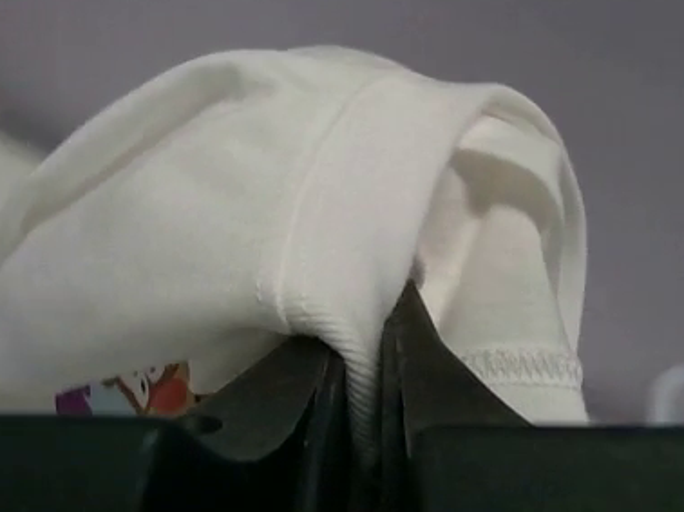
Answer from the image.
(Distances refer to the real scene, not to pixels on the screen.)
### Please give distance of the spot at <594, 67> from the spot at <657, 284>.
Close to 0.190 meters.

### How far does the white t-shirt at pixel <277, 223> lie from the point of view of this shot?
0.115 meters, roughly.

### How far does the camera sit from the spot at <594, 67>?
The spot at <594, 67> sits about 0.411 meters away.

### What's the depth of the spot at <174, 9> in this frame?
It's 0.513 meters away.

